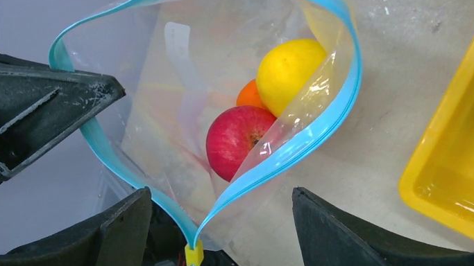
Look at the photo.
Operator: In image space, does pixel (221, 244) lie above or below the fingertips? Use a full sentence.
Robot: Pixel (221, 244) appears below the fingertips in the shot.
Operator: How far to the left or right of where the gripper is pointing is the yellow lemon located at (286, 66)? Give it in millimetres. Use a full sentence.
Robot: Taken left-right from the claw, the yellow lemon located at (286, 66) is located 54 mm to the right.
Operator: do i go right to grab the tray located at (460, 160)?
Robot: Yes
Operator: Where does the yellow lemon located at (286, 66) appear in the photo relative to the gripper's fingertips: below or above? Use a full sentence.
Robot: In the photo, the yellow lemon located at (286, 66) is above the gripper's fingertips.
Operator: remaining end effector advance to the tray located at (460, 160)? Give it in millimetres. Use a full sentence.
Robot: The gripper's remaining advance to be level with the tray located at (460, 160) is 92 mm.
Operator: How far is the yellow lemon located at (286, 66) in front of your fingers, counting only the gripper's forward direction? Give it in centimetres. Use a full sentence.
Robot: Counting only the direction the gripper points, the yellow lemon located at (286, 66) is ahead of the jaw tips by 13.9 cm.
